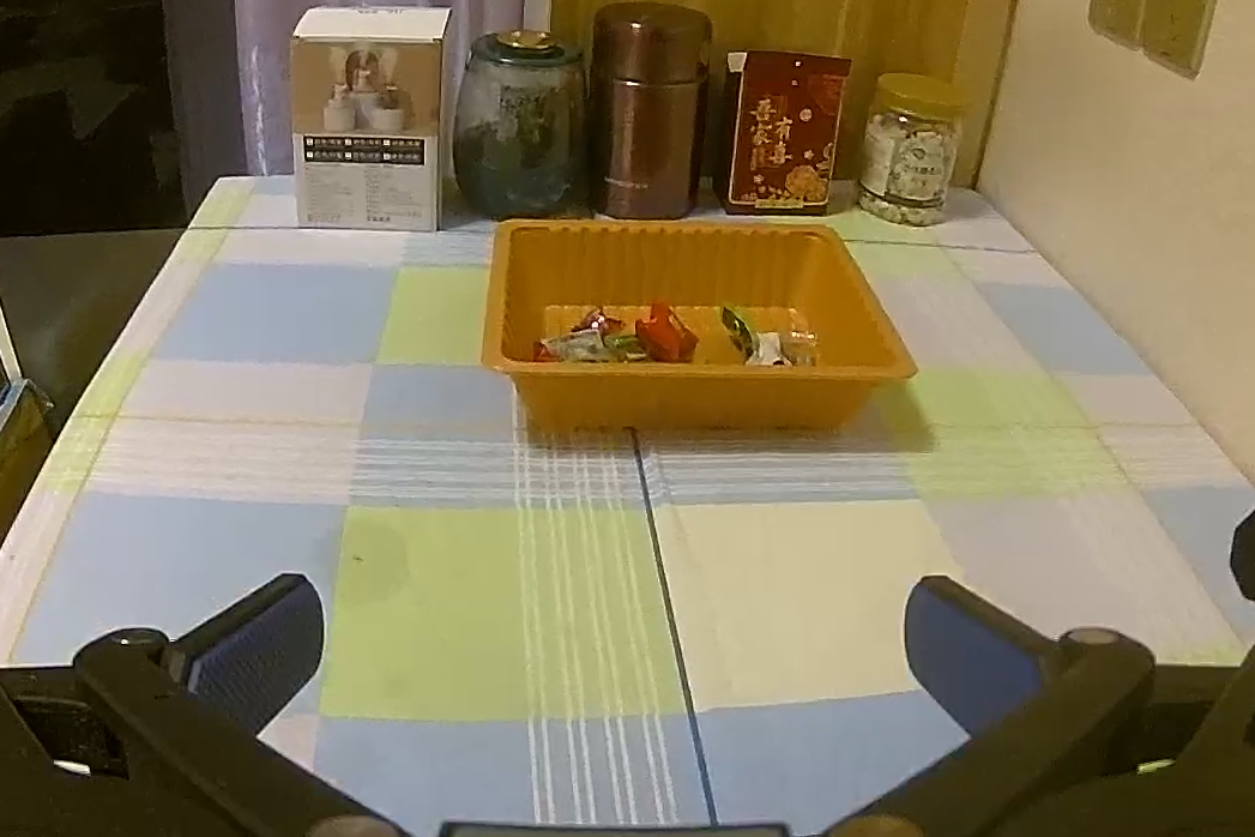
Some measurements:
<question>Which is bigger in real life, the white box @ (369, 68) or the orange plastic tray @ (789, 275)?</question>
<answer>orange plastic tray</answer>
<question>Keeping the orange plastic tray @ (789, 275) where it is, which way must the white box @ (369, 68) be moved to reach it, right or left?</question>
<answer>right</answer>
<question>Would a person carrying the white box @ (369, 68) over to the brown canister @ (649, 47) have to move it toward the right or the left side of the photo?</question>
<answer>right</answer>
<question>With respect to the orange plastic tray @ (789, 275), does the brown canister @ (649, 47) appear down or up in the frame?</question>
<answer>up</answer>
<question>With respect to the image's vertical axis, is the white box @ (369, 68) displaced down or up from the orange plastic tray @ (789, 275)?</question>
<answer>up</answer>
